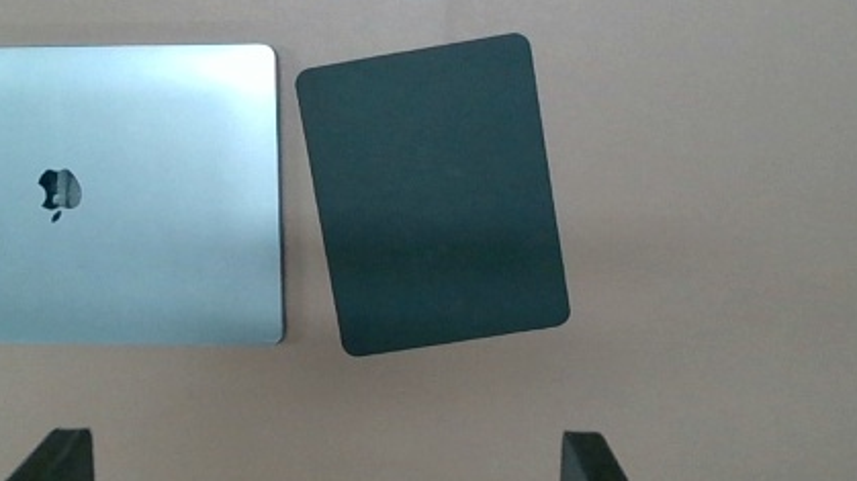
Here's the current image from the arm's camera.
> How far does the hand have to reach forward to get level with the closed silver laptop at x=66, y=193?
approx. 389mm
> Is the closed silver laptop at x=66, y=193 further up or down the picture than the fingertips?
up
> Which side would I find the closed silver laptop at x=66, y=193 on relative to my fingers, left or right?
left
